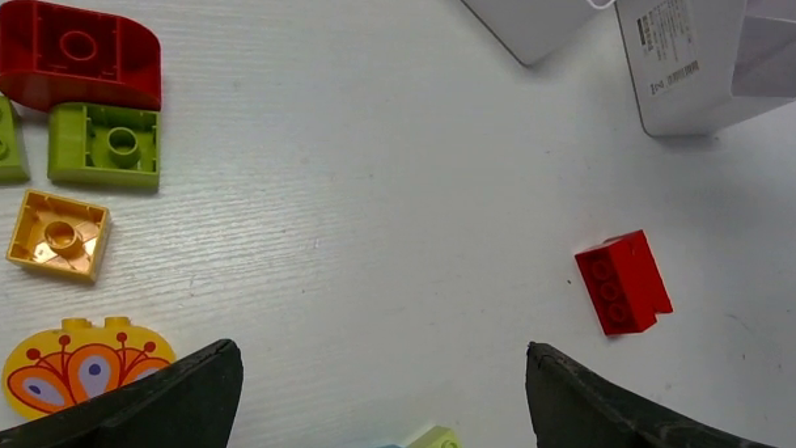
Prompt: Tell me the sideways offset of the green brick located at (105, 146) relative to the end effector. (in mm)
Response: left 136 millimetres

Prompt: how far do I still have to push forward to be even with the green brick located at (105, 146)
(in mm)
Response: 126 millimetres

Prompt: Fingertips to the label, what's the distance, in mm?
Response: 383 millimetres

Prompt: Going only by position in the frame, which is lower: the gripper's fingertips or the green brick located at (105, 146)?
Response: the gripper's fingertips

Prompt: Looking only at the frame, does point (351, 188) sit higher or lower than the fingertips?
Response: higher

